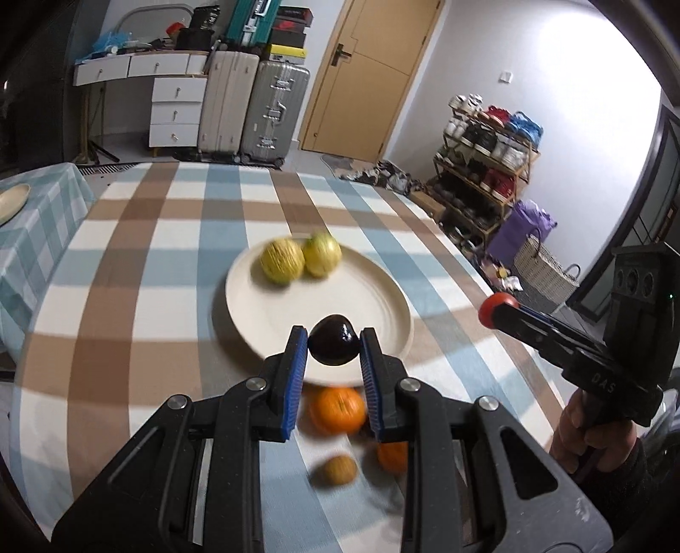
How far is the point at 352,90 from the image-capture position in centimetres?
274.3

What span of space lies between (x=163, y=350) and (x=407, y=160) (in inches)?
144.24

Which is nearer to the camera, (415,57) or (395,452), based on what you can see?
(395,452)

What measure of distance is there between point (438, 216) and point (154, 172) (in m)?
2.233

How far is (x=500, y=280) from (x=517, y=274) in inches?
15.24

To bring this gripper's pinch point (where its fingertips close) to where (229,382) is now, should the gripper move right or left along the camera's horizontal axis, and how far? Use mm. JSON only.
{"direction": "left", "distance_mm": 112}

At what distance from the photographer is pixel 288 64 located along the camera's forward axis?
1627mm

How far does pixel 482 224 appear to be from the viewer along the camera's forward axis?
1.952 m

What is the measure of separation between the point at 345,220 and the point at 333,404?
448 millimetres

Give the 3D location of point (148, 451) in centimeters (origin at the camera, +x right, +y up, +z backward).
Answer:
(-5.2, -5.2, -4.5)

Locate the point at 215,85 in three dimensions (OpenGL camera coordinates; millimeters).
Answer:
(-899, 1386, -1498)

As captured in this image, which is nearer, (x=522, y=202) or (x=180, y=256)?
(x=180, y=256)

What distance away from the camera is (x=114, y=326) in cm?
23.2

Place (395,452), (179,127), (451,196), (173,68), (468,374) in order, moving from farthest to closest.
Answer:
(451,196) → (179,127) → (173,68) → (468,374) → (395,452)

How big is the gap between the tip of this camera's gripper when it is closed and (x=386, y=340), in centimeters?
24.4

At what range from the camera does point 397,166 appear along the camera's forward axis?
3.522 metres

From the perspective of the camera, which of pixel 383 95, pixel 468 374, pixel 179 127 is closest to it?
pixel 468 374

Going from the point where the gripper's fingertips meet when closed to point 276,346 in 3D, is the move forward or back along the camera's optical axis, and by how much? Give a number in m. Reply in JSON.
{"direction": "forward", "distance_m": 0.169}

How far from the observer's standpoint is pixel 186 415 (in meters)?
0.061

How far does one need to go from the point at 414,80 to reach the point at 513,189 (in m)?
2.282

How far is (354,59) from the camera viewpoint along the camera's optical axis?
95.51 inches

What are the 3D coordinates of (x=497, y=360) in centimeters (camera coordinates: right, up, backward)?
(31.2, -17.8, -40.1)

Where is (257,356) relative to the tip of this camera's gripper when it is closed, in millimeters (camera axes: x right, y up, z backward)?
(-89, -71, -156)

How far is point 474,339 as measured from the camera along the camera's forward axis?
0.428 meters

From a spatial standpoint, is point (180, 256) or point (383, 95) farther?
point (383, 95)

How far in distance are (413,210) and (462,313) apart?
1.434 ft

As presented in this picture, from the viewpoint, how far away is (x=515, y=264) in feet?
4.399
